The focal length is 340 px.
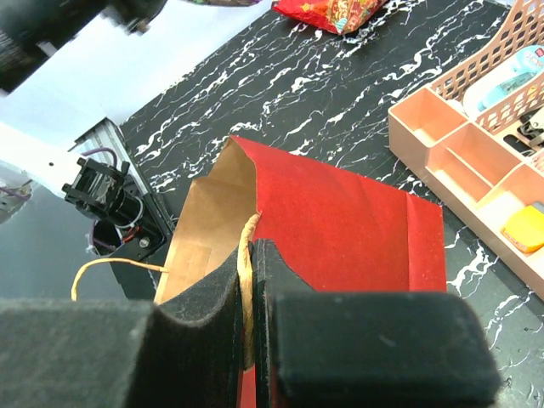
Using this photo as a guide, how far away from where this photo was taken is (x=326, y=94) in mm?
618

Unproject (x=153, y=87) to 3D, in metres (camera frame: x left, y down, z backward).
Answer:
(0.284, -0.284, -0.793)

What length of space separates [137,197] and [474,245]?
0.550 meters

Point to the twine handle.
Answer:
(247, 230)

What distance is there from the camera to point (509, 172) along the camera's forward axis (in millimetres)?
395

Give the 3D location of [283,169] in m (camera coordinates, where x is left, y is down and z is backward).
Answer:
(-0.007, -0.026, -0.229)

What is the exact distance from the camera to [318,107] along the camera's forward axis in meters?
0.611

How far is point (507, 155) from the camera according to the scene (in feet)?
1.258

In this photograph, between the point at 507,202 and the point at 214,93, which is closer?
the point at 507,202

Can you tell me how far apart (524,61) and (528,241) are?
290 millimetres

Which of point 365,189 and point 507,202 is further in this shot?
point 507,202

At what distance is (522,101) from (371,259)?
35.6 centimetres

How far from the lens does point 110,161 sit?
0.722 metres

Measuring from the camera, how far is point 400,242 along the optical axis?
1.033ft

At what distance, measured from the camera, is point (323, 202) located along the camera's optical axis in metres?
0.240

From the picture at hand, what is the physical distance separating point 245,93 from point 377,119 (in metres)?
0.280

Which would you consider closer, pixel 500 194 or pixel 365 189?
pixel 365 189

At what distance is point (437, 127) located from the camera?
0.478 m
